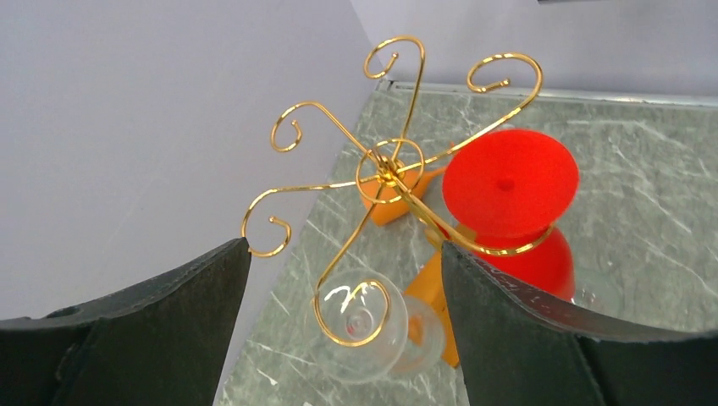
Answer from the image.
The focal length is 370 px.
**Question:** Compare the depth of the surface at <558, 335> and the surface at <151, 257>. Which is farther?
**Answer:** the surface at <151, 257>

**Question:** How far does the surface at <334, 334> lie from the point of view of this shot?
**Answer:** about 236 millimetres

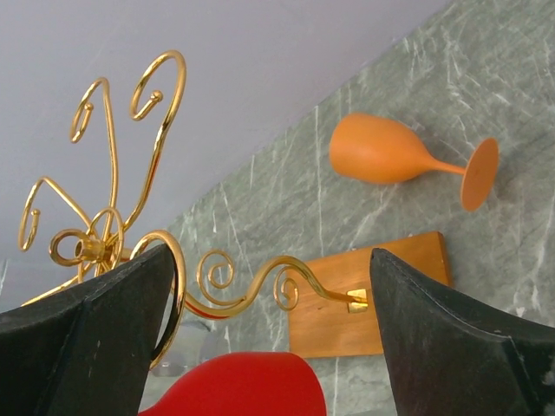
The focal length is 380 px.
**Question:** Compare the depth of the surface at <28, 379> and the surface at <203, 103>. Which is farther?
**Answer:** the surface at <203, 103>

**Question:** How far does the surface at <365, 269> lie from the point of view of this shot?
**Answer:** about 444 millimetres

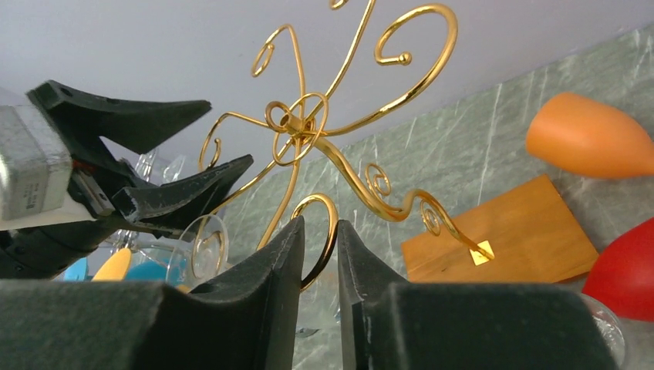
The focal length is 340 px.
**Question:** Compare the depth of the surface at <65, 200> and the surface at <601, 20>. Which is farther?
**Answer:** the surface at <601, 20>

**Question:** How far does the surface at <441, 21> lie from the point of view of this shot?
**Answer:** about 454 millimetres

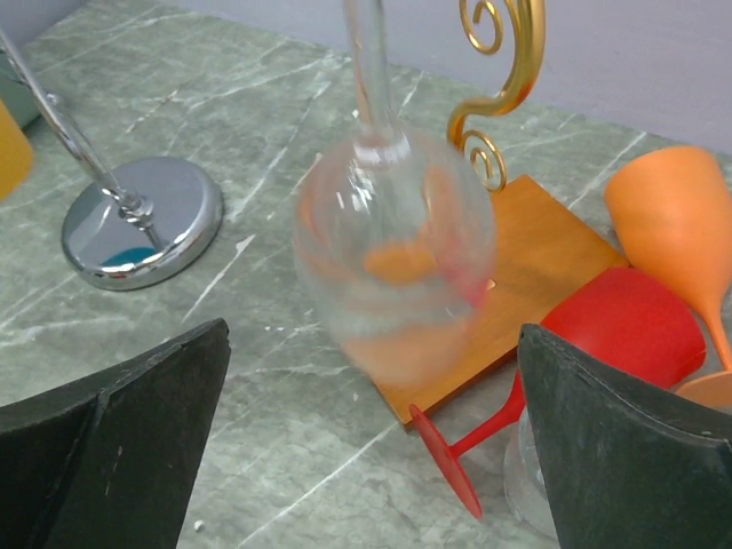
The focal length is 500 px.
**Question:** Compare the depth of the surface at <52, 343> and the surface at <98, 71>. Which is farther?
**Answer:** the surface at <98, 71>

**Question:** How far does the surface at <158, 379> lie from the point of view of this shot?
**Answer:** about 108 millimetres

